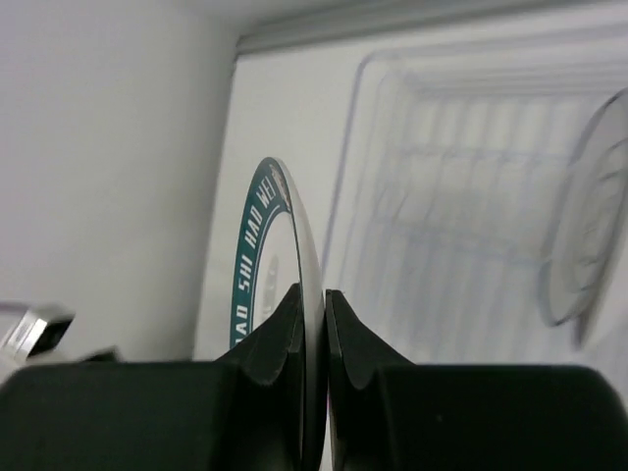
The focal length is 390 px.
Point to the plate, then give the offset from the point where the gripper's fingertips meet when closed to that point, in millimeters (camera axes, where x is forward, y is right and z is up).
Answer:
(263,245), offset (71, -30, 18)

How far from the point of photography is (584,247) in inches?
14.73

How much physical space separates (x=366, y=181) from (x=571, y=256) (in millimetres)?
266

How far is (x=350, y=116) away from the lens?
56.3cm

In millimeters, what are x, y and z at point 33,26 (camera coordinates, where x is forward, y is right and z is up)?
(617, -463, 344)

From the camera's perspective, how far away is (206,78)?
847 millimetres

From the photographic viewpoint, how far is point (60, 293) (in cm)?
73.1

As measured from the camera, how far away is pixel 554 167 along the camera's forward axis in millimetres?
392

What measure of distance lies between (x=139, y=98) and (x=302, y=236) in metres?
0.773

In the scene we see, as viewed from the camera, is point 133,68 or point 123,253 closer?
point 133,68

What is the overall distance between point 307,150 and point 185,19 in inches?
17.10

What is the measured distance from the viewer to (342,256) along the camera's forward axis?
56.7 cm

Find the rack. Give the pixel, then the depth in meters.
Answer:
(441, 245), 0.471 meters

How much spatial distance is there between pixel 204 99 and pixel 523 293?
748 millimetres

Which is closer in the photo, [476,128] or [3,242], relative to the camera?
[476,128]

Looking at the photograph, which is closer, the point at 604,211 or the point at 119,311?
the point at 604,211

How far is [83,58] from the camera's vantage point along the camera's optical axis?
67.4 cm

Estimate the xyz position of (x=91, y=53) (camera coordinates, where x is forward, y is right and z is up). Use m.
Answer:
(0.681, -0.409, 0.333)

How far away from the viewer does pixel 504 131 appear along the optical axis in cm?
42.4
